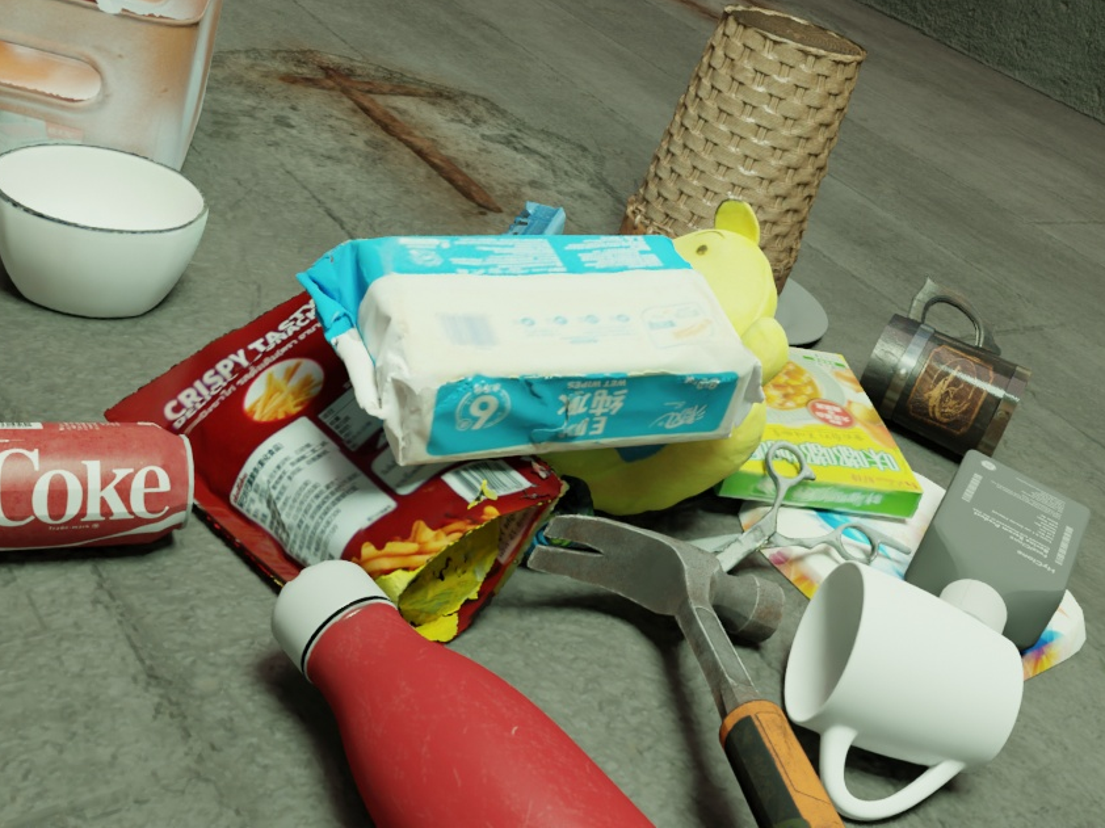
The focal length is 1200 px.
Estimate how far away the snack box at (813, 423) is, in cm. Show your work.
Opposite edges: (717, 489), (922, 489)
Physical span ≈ 13.4 cm
Apparent span = 922 − 717 = 205 px
Distance = focal length × physical span / apparent span = 1200 × 13.4 / 205 = 78.4 cm
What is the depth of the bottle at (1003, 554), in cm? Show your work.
Opposite edges: (1077, 502), (1007, 639)
Physical span ≈ 8.8 cm
Apparent span = √((1077 − 1007)² + (639 − 502)²) = 154 px
Distance = focal length × physical span / apparent span = 1200 × 8.8 / 154 = 68.6 cm
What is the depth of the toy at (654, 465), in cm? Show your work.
Opposite edges: (759, 227), (592, 505)
Physical span ≈ 19.5 cm
Apparent span = √((759 − 592)² + (505 − 227)²) = 324 px
Distance = focal length × physical span / apparent span = 1200 × 19.5 / 324 = 72.2 cm
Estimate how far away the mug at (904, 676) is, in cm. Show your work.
Opposite edges: (863, 564), (863, 821)
Physical span ≈ 12.1 cm
Apparent span = 821 − 564 = 257 px
Distance = focal length × physical span / apparent span = 1200 × 12.1 / 257 = 56.5 cm
